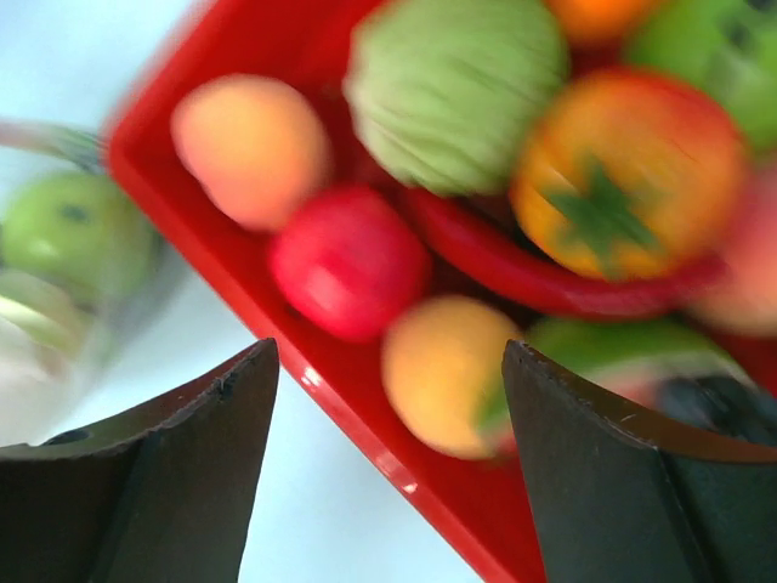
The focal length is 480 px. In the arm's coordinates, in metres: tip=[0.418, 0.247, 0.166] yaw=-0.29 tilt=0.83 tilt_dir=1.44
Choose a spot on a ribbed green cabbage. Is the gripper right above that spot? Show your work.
Ribbed green cabbage: at (455, 91)
Spot straight below the gripper: (421, 317)
Error right in the picture ≈ 0.018 m
Error up in the picture ≈ 0.093 m
Picture right, in the arm's axes = (cos(yaw), sin(yaw)) = (cos(-0.29), sin(-0.29)) = (0.958, -0.286)
Picture up, in the arm's axes = (-sin(yaw), cos(yaw)) = (0.286, 0.958)
Move = error right · picture right + error up · picture up = 0.018 · (0.958, -0.286) + 0.093 · (0.286, 0.958) = (0.044, 0.084) m
New position = tip + move = (0.418, 0.247) + (0.044, 0.084) = (0.462, 0.331) m
Length of the move = √(0.044² + 0.084²) = 0.095 m
Lined up (within 0.02 m)? 0.095 ≥ 0.02, so no
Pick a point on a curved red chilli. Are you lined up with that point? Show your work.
Curved red chilli: at (536, 273)
Spot straight below the gripper: (421, 317)
Error right in the picture ≈ 0.052 m
Error up in the picture ≈ 0.021 m
Picture right, in the arm's axes = (cos(yaw), sin(yaw)) = (cos(-0.29), sin(-0.29)) = (0.958, -0.286)
Picture up, in the arm's axes = (-sin(yaw), cos(yaw)) = (0.286, 0.958)
Move = error right · picture right + error up · picture up = 0.052 · (0.958, -0.286) + 0.021 · (0.286, 0.958) = (0.056, 0.005) m
New position = tip + move = (0.418, 0.247) + (0.056, 0.005) = (0.474, 0.252) m
Length of the move = √(0.056² + 0.005²) = 0.056 m
Lined up (within 0.02 m)? 0.056 ≥ 0.02, so no
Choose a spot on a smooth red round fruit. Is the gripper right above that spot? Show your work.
Smooth red round fruit: at (349, 261)
Spot straight below the gripper: (421, 317)
Error right in the picture ≈ -0.032 m
Error up in the picture ≈ 0.027 m
Picture right, in the arm's axes = (cos(yaw), sin(yaw)) = (cos(-0.29), sin(-0.29)) = (0.958, -0.286)
Picture up, in the arm's axes = (-sin(yaw), cos(yaw)) = (0.286, 0.958)
Move = error right · picture right + error up · picture up = -0.032 · (0.958, -0.286) + 0.027 · (0.286, 0.958) = (-0.023, 0.035) m
New position = tip + move = (0.418, 0.247) + (-0.023, 0.035) = (0.395, 0.282) m
Length of the move = √((-0.023)² + 0.035²) = 0.042 m
Lined up (within 0.02 m)? 0.042 ≥ 0.02, so no
